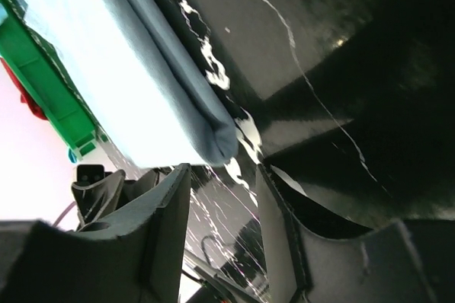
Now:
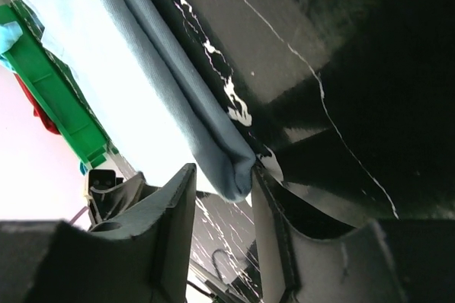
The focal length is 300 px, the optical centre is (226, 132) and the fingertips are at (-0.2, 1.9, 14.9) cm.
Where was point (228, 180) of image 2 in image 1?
[210, 144]
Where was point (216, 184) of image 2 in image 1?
[200, 151]
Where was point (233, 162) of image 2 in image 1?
[214, 129]
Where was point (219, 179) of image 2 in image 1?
[203, 145]
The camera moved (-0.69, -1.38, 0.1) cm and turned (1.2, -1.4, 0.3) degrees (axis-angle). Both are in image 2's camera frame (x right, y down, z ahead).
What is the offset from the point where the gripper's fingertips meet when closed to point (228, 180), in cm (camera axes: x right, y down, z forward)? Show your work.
In image 1: (210, 144)
Lens distortion: small
With the camera's turn undone = (210, 144) rotated by (-1.2, 1.4, -0.3) degrees = (217, 150)
Parallax in y = 150 - 180 = -30 px
Pixels from centre = 150 - 132 = 18 px
Depth = (focal length × move down - pixels from centre × move ahead) / parallax = (300 × (-1.38) - 18 × 0.1) / (-30) = (-414 - 1.8) / (-30) = -415.8 / (-30) = 13.9 cm
Right of the camera = (x - centre x) × depth / focal length = (228 - 226) × 13.9 / 300 = 0.1 cm
Down from the camera = (y - centre y) × depth / focal length = (180 - 132) × 13.9 / 300 = 2.2 cm
Offset = (right, down, depth) - fingertips = (0.1, 2.2, 13.9) - (-0.2, 1.9, 14.9) = (0.3, 0.3, -1.0) cm
If I closed now, would that point be between the fingertips? yes
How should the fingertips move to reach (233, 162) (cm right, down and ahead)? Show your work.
In image 1: (214, 129)
Lens distortion: small
With the camera's turn undone = (214, 129) rotated by (-1.2, 1.4, -0.3) degrees = (221, 135)
Parallax in y = 135 - 162 = -27 px
Pixels from centre = 135 - 132 = 3 px
Depth = (focal length × move down - pixels from centre × move ahead) / parallax = (300 × (-1.38) - 3 × 0.1) / (-27) = (-414 - 0.3) / (-27) = -414.3 / (-27) = 15.3 cm
Right of the camera = (x - centre x) × depth / focal length = (233 - 226) × 15.3 / 300 = 0.4 cm
Down from the camera = (y - centre y) × depth / focal length = (162 - 132) × 15.3 / 300 = 1.5 cm
Offset = (right, down, depth) - fingertips = (0.4, 1.5, 15.3) - (-0.2, 1.9, 14.9) = (0.6, -0.4, 0.4) cm
If I closed now, would that point be between the fingertips? maybe
